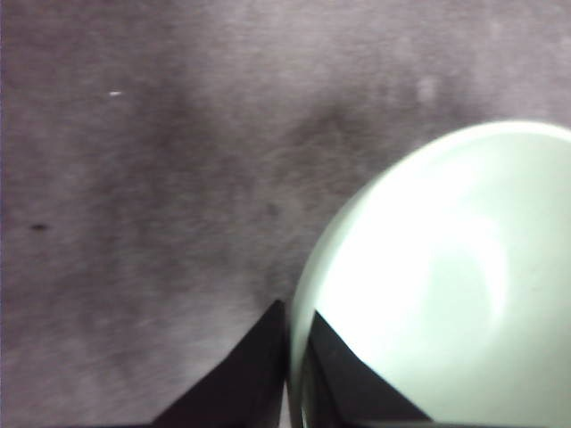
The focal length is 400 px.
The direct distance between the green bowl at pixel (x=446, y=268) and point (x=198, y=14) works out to 0.127 m.
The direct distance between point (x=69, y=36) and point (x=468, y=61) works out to 0.155 m.
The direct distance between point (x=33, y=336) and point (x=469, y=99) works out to 0.186 m.
